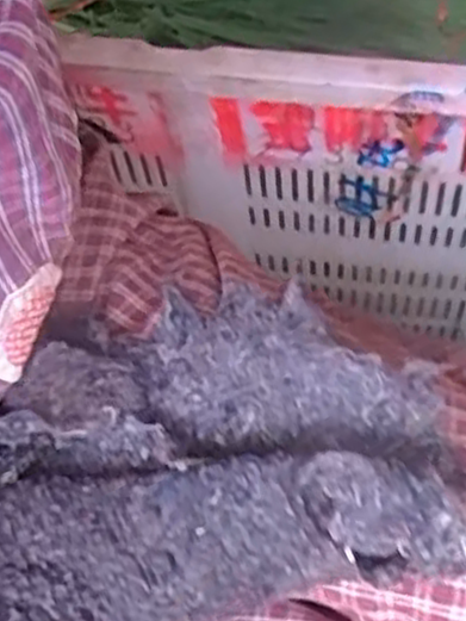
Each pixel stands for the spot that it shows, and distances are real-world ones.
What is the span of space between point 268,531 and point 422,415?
0.07m

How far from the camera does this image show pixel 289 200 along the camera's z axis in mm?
640

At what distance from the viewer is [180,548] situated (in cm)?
29.5

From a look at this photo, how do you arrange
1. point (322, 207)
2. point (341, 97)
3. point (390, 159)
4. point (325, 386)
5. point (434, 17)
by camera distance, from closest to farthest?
point (325, 386)
point (341, 97)
point (390, 159)
point (322, 207)
point (434, 17)

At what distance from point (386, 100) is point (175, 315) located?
227 millimetres

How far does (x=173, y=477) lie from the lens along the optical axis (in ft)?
0.98

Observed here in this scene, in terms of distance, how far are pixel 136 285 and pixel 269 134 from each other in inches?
9.02

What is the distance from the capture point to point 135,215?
1.397 feet

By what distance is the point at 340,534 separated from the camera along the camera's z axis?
0.899ft

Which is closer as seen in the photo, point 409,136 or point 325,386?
point 325,386

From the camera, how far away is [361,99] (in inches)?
20.25

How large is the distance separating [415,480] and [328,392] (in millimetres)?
51

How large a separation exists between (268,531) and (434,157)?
35.5 cm

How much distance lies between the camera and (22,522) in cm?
33.2

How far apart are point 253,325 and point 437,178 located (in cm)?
30.2

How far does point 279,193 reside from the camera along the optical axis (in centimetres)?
63.6

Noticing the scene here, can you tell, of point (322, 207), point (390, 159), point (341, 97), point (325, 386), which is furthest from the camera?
point (322, 207)

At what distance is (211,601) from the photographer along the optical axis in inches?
11.48

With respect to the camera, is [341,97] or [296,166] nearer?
[341,97]

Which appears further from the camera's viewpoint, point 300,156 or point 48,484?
point 300,156

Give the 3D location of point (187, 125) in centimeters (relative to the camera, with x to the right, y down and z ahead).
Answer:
(-2.9, -11.9, 58.9)

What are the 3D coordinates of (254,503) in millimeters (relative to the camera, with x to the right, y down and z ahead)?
(7, 62, 283)

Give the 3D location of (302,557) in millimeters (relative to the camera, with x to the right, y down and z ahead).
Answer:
(22, 79, 280)
